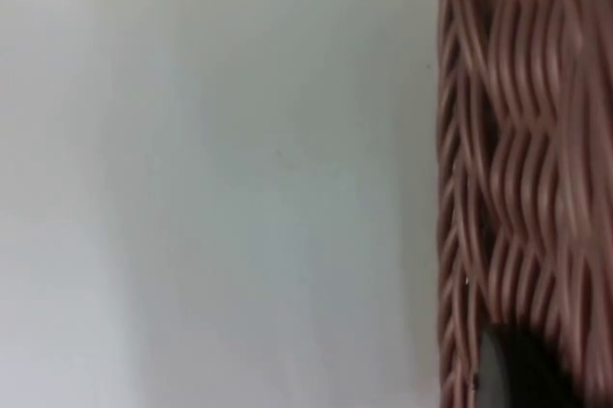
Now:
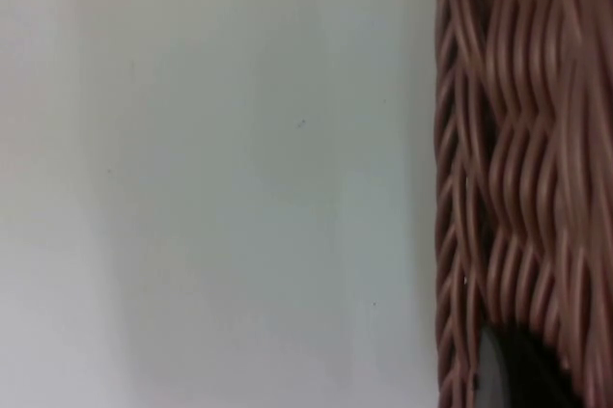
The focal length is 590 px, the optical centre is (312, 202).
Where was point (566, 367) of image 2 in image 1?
on the gripper
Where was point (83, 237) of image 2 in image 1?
out of view
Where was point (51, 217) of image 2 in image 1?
out of view
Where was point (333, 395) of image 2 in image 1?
out of view
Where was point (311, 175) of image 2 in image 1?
out of view
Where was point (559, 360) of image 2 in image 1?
on the gripper
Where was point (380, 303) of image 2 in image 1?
out of view
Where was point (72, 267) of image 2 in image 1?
out of view
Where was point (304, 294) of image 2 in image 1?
out of view
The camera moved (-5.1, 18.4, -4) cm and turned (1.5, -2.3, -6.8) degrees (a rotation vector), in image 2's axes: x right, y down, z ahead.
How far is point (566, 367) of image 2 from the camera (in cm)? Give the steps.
Match in image 1: it moves with the camera, so can't triangulate
Depth ≈ 11.8 cm
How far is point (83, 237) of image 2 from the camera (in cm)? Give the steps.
Match in image 1: out of view, so can't triangulate
Depth ≈ 22.9 cm
